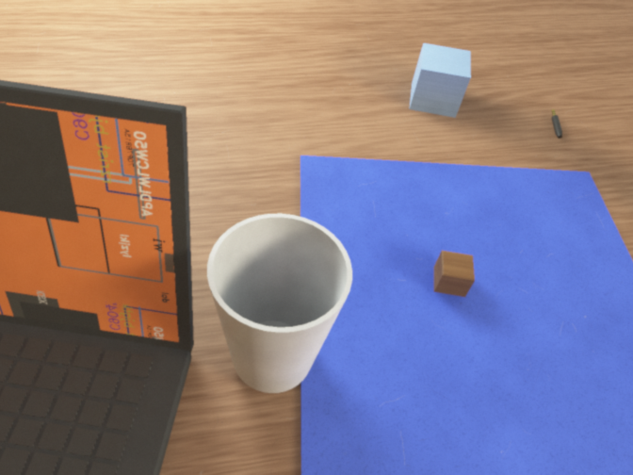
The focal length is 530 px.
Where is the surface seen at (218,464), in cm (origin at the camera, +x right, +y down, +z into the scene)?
(-6.6, 15.0, 35.1)

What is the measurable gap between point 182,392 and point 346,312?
0.465ft

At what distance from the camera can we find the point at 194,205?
492mm

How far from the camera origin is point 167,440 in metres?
0.349

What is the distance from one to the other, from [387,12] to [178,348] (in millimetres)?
577

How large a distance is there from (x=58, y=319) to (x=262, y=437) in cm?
16.9

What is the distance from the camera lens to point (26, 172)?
0.298m

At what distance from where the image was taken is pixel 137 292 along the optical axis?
13.87 inches

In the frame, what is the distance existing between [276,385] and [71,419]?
5.43 inches

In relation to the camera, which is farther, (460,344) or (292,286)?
(460,344)

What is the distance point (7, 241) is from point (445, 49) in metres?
0.488

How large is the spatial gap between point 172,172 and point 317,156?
0.894ft

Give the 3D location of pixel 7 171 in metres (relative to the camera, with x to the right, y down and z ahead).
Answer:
(-0.178, -0.038, 0.298)

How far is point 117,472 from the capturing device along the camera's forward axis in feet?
1.081

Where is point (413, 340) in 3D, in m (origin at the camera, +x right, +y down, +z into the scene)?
(0.076, 0.081, 0.424)

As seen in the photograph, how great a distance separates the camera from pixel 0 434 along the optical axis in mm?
334

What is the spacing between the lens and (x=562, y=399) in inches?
16.00

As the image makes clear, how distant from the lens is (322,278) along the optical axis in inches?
14.12

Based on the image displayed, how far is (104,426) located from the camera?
0.346 m
